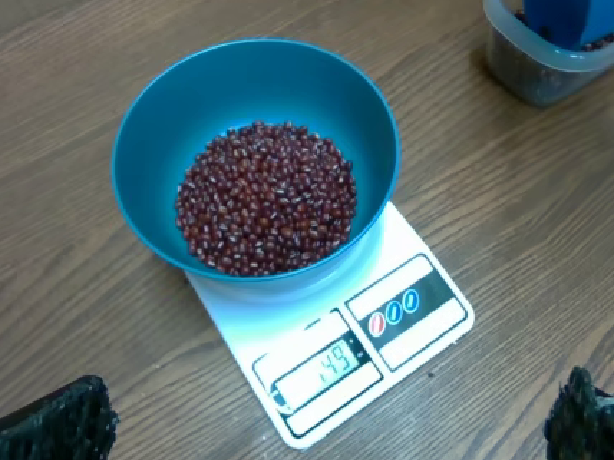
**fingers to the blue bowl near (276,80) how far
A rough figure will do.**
About 28 centimetres

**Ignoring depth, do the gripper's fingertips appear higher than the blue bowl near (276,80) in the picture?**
No

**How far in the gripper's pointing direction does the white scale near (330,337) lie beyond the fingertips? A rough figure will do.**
About 18 centimetres

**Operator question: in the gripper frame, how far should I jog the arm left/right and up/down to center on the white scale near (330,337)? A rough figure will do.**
Left by 1 centimetre and down by 12 centimetres

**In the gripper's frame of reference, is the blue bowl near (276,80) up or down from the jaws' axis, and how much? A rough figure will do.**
Up by 3 centimetres

